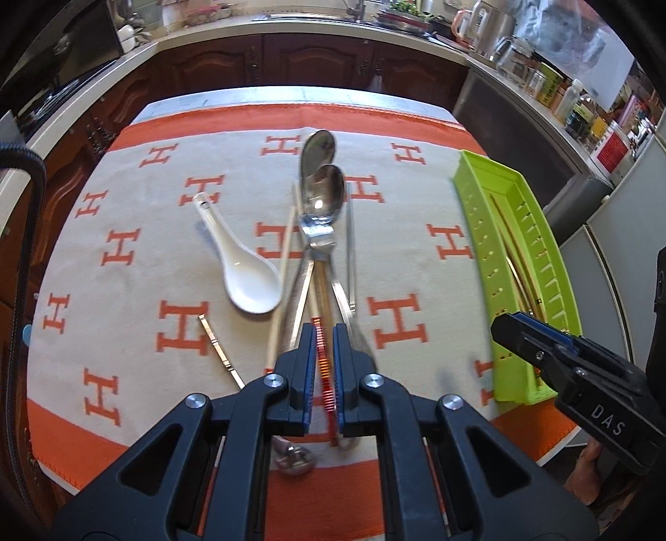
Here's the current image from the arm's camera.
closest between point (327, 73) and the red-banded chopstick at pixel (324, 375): the red-banded chopstick at pixel (324, 375)
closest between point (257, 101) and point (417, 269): point (417, 269)
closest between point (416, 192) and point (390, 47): point (416, 192)
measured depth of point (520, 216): 28.4 centimeters
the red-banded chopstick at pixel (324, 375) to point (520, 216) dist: 33.4 centimeters
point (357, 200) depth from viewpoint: 26.4 centimeters
